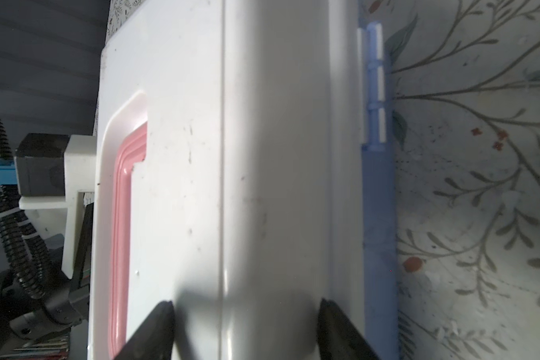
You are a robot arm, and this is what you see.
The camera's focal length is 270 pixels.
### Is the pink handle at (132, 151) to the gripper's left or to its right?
left

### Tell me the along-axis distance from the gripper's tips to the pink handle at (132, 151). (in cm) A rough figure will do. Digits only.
6

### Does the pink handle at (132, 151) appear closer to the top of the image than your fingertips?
yes

